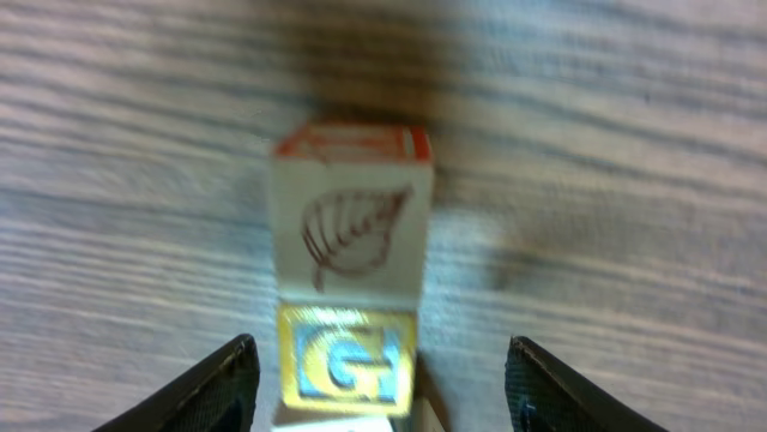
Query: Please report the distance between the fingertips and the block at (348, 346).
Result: Around 1.6 cm.
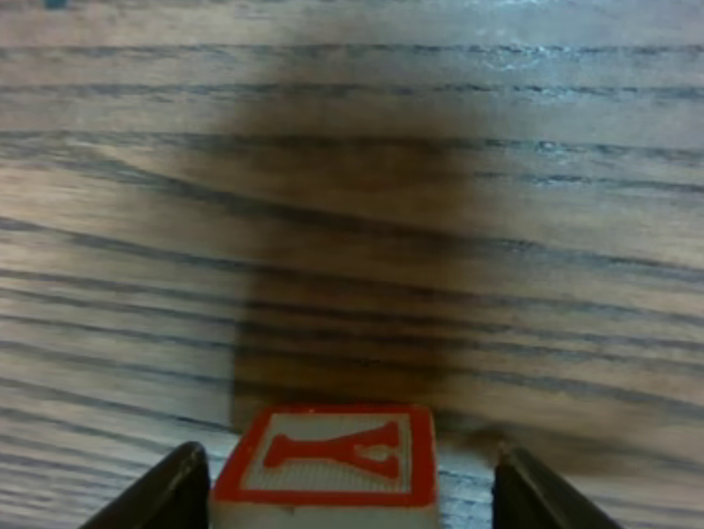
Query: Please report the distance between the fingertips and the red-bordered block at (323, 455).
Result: Around 1.2 cm.
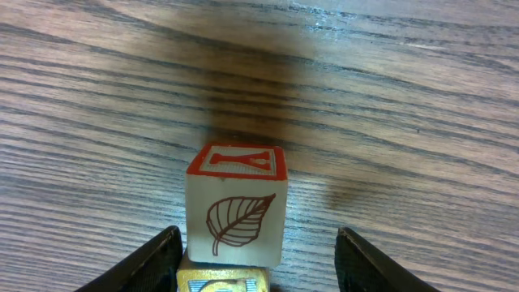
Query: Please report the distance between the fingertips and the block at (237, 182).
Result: Around 3.3 cm.
